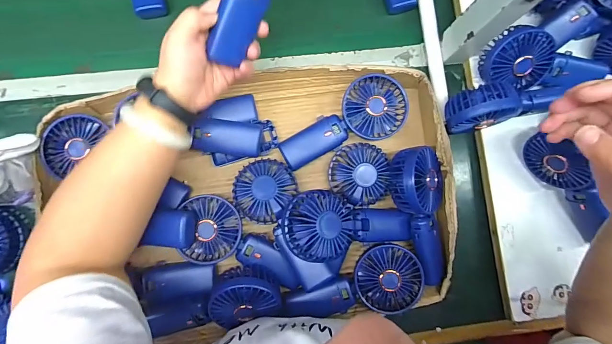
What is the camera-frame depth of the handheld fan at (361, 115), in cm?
46.8
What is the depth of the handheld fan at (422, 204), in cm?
45.1
